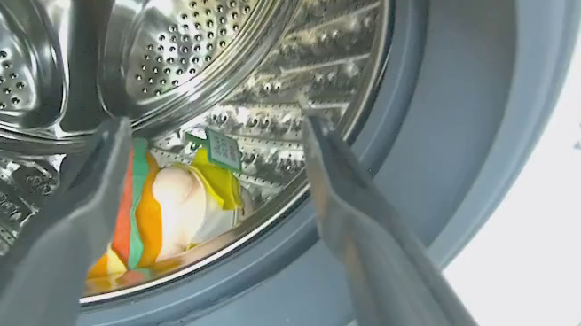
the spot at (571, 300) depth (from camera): 26.9 cm.
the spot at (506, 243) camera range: 22.0 cm.
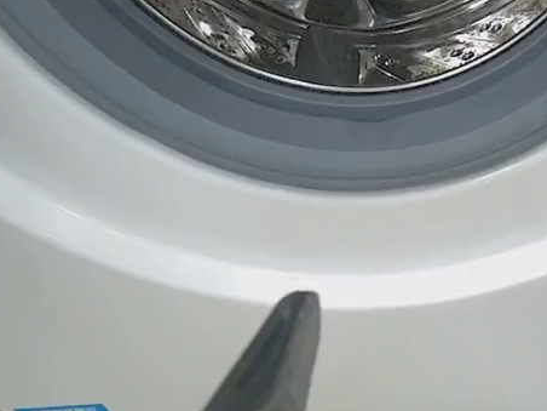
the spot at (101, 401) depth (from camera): 48.0 cm.
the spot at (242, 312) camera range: 39.0 cm.
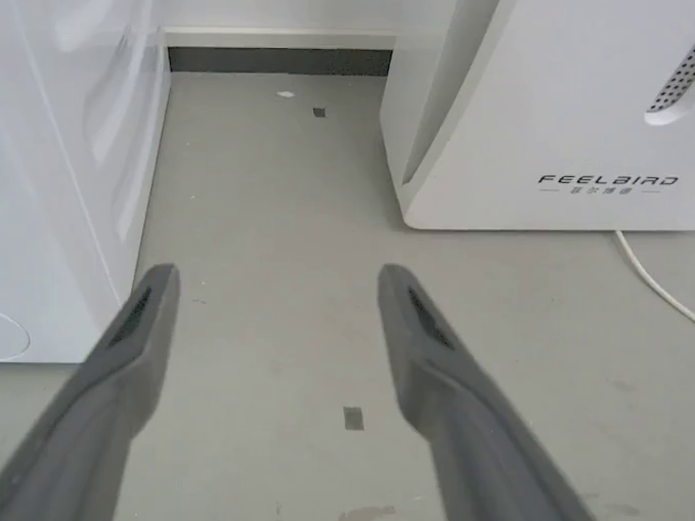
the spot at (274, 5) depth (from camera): 70.2 cm.
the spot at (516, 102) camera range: 44.4 cm.
